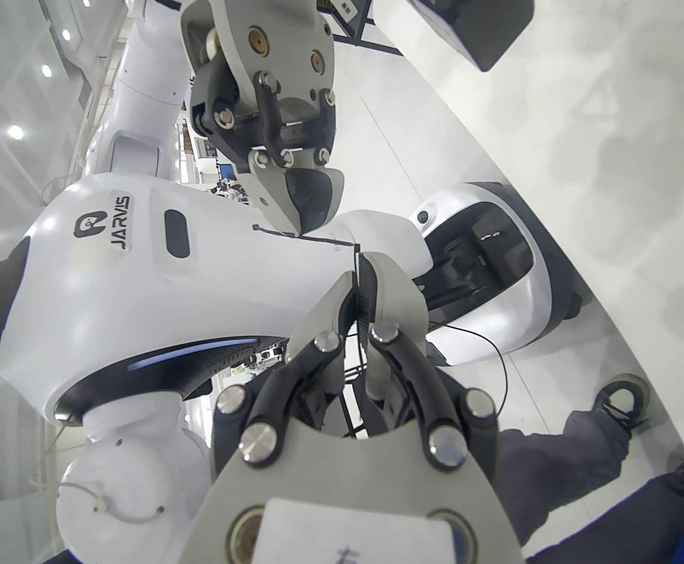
Prompt: How far back from the white label at <347, 534> is the spot at <433, 174> along the optical axis? Roughly is fine.
Response: 123 centimetres

Prompt: Give me the depth of the spot at <611, 434>. Roughly is fine.
Response: 58 centimetres

Prompt: Does the gap between the lens and the spot at <303, 227> exceed 40 centimetres? Yes or no?
Response: no

Prompt: What is the Euclidean distance between the spot at <78, 335> and the white label at <347, 534>? Roughly is fine.
Response: 30 centimetres

Prompt: Can you see whether the spot at <78, 335> or the spot at <366, 227> is farther from the camera?
Response: the spot at <366, 227>

